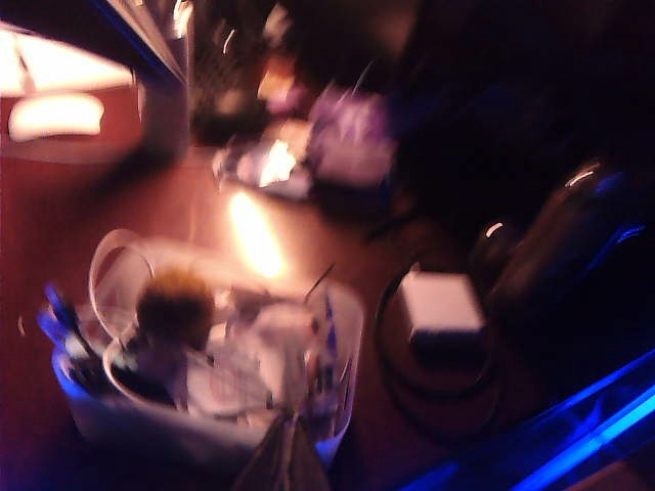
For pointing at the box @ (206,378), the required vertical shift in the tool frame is down.
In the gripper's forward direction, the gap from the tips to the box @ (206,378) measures 19.1 centimeters.
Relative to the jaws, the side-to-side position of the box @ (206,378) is 9.4 centimeters left.
